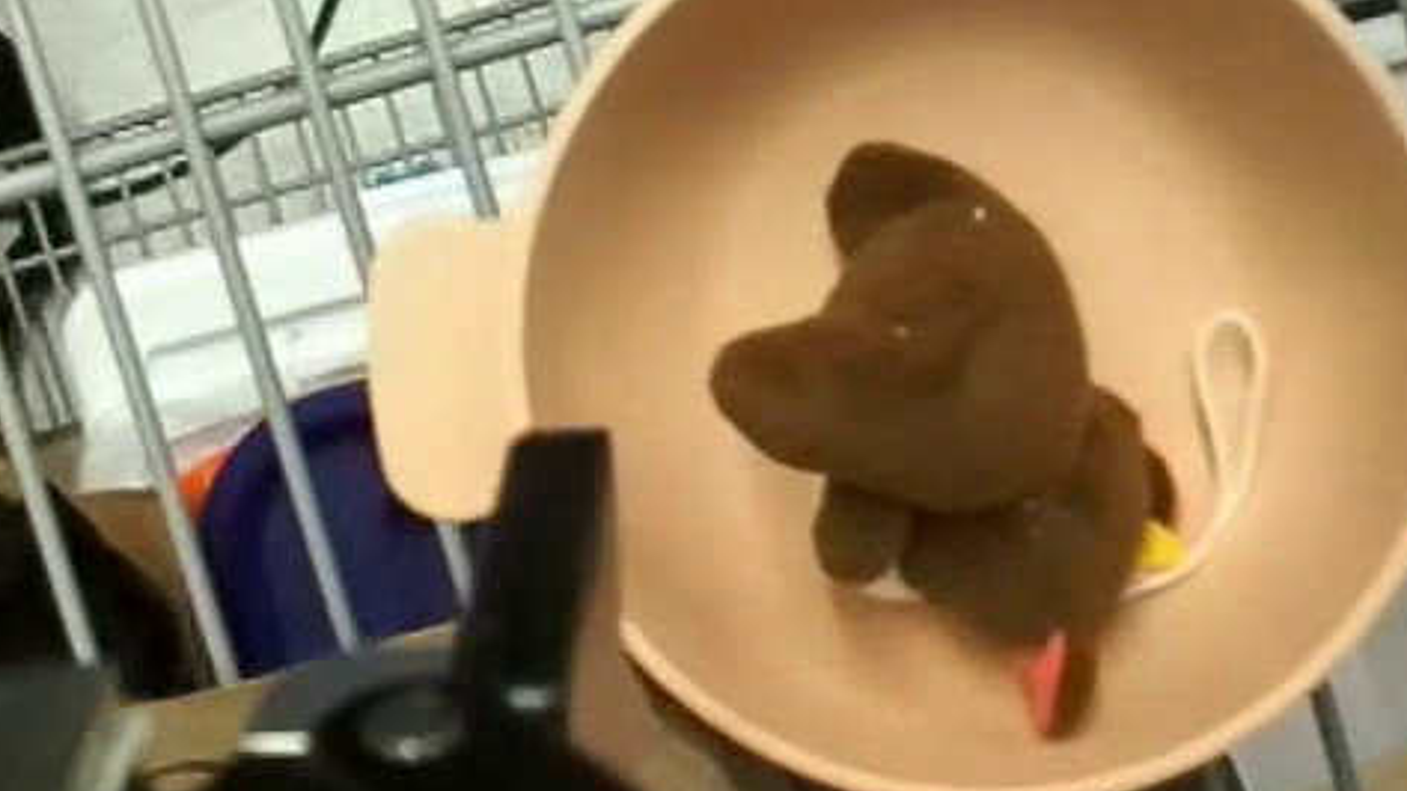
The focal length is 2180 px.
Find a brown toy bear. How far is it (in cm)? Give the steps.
Location: (917, 394)
Endpoints: (856, 584), (1067, 285)
Span in the image = sqrt((1067 - 856)**2 + (584 - 285)**2) = 366 px
True span ~ 4.6 cm
Distance from the camera = focal length * true span / span in the image = 2180 * 4.6 / 366 = 27.4 cm
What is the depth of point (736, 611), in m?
0.29
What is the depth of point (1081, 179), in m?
0.30
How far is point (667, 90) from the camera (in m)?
0.28
